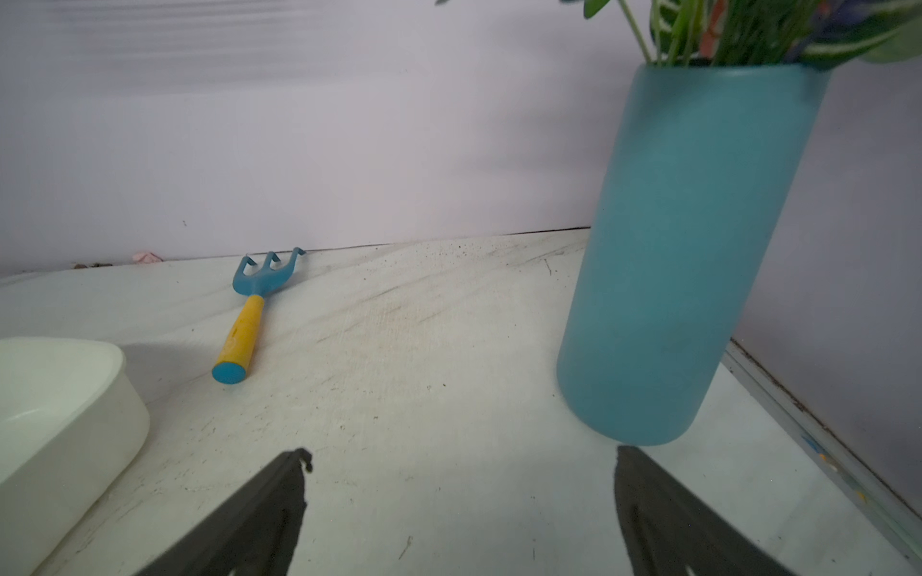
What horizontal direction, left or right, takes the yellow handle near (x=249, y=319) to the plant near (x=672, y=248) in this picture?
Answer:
right
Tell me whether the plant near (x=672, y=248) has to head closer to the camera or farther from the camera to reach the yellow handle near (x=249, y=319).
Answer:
farther
